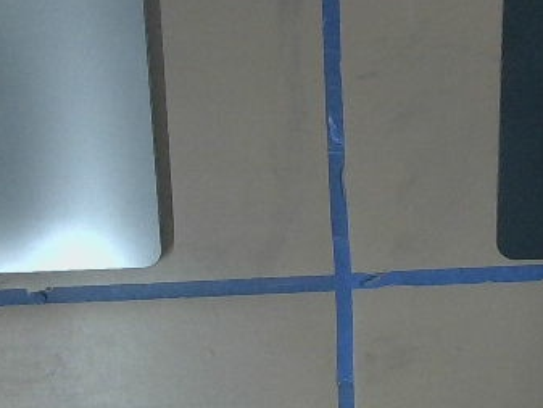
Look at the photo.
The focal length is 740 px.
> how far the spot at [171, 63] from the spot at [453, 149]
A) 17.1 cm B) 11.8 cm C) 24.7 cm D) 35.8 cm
A) 17.1 cm
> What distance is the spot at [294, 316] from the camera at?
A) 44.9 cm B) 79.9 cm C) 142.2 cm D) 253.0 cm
A) 44.9 cm
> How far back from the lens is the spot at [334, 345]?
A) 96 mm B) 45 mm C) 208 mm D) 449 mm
D) 449 mm
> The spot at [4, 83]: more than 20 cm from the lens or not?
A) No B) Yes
B) Yes
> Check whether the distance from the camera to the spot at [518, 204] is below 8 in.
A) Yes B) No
B) No
